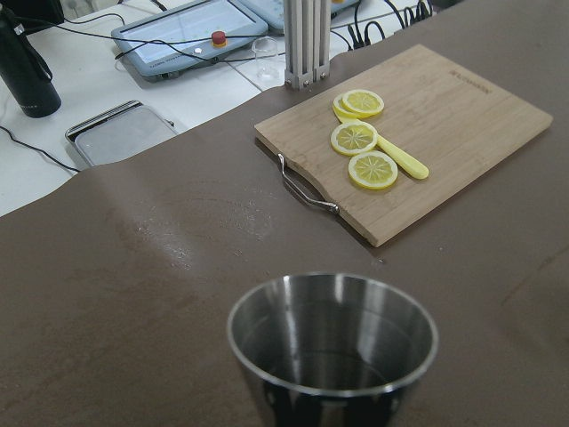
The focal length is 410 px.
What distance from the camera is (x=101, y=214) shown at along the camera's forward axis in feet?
1.607

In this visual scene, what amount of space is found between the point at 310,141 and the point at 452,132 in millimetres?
186

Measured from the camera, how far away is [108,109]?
31.25 inches

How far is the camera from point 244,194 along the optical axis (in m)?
0.506

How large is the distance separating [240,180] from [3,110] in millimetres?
592

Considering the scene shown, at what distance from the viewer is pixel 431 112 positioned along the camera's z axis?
567mm

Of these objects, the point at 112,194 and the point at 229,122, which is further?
the point at 229,122

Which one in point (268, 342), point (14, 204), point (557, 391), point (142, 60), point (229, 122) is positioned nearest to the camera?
point (268, 342)

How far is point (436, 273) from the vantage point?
429 millimetres

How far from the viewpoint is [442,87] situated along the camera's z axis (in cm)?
60.1

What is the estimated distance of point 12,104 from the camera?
2.677 ft

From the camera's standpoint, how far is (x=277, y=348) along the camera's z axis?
0.233 metres

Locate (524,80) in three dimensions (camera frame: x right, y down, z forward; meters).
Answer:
(0.370, -0.208, 0.634)

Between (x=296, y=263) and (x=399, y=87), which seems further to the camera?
(x=399, y=87)

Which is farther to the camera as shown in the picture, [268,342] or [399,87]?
[399,87]

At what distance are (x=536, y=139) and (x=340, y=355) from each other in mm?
472

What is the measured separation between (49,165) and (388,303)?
0.668m

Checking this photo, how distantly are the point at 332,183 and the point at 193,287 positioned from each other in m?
0.197

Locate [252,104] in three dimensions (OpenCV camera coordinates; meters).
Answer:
(-0.047, -0.165, 0.612)

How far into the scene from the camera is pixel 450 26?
740 millimetres

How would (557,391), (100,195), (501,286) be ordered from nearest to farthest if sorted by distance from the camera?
1. (557,391)
2. (501,286)
3. (100,195)

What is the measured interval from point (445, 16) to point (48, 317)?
793 mm

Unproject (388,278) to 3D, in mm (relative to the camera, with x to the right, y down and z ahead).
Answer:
(106, 65, 426)
